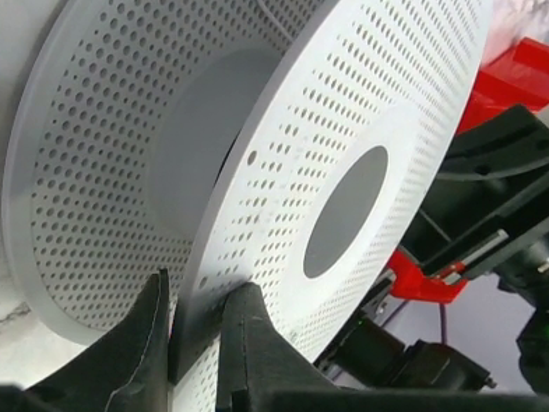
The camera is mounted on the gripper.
How much more depth does pixel [351, 320] have than pixel [447, 48] (meters)?
About 0.403 m
What's the z-distance of pixel [530, 221] from the camera (meters)?
About 0.309 m
What's the camera's distance to pixel [503, 380] (meters)?
About 0.837 m
Straight-line distance, pixel [222, 11] to pixel [321, 275] (meters)?
About 0.102 m
Pixel [321, 275] vs pixel [74, 30]: is the first one farther from the camera? Answer yes or no.
Yes
How far from the camera would you say pixel [222, 11] is (meters)?
About 0.190 m
